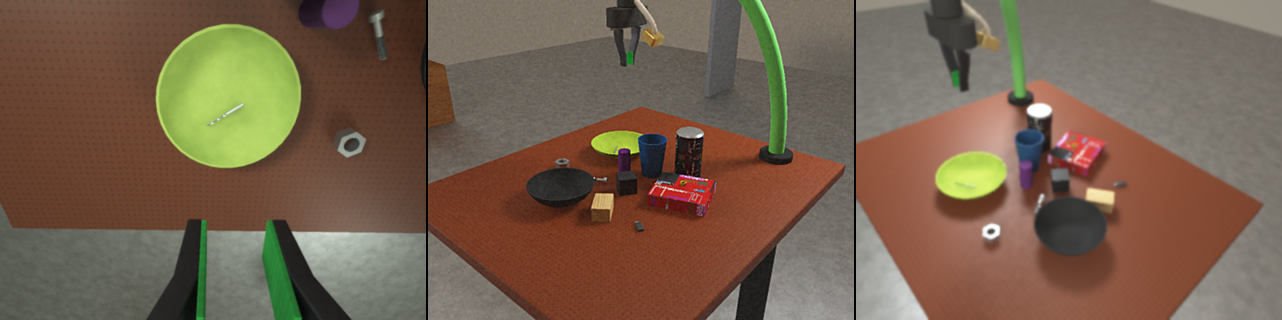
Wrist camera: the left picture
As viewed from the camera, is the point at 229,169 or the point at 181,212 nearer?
the point at 229,169

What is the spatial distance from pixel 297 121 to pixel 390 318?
222.7 cm

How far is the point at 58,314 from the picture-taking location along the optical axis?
1.773 m

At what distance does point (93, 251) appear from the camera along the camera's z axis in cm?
147.2

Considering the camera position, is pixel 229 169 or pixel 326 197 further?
pixel 326 197

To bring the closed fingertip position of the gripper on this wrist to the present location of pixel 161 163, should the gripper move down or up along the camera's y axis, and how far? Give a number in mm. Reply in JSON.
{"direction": "up", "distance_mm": 23}

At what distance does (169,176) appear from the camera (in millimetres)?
369

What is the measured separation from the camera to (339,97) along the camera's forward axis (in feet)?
1.031

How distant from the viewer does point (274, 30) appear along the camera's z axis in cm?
27.8

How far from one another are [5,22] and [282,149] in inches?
14.09

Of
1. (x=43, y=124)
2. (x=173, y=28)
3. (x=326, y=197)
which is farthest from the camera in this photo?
(x=326, y=197)

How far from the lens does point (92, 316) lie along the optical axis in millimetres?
1786

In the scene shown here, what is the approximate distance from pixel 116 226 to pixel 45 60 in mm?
260

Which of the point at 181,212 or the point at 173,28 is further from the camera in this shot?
the point at 181,212

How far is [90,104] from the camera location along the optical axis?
0.317m

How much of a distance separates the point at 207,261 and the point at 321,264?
696 mm

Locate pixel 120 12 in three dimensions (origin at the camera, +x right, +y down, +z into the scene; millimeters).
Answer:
(-100, -158, 270)

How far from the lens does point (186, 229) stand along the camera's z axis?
8.0 centimetres

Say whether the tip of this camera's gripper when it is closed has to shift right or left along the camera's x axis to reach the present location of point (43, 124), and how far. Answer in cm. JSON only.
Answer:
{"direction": "left", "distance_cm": 23.2}

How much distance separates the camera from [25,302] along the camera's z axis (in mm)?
1705

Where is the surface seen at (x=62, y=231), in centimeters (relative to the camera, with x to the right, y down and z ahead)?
(-84.0, 39.8, 139.5)

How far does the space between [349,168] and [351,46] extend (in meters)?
0.167

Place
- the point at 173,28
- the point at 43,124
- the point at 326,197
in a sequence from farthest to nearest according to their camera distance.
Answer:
the point at 326,197, the point at 43,124, the point at 173,28

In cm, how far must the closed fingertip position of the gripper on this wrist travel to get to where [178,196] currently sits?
30.6

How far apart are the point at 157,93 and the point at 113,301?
1867 millimetres

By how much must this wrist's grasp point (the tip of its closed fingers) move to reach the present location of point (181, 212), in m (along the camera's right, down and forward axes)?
(-0.059, 0.056, 0.314)

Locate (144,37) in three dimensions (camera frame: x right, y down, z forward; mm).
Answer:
(-77, -137, 281)
